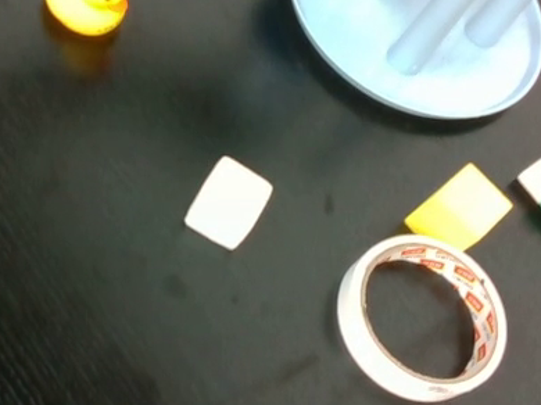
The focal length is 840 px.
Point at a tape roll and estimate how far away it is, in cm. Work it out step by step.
Pixel: (419, 316)
Endpoints: (361, 259), (484, 382)
Apparent size = √((484 − 361)² + (382 − 259)²) = 174 px
Actual size ≈ 9.3 cm
Distance from the camera = focal length × actual size / apparent size = 840 × 9.3 / 174 = 44.9 cm
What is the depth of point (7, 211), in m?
0.45
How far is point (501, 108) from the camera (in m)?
0.55
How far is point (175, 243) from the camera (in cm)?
46.5
